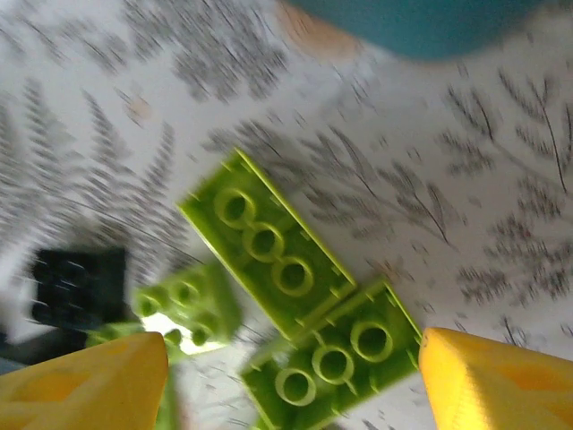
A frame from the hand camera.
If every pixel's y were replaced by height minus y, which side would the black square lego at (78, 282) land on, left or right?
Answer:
left
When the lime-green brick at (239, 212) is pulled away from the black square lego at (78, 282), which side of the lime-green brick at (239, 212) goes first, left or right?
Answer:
right
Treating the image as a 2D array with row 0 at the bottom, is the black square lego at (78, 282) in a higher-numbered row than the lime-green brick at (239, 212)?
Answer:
no
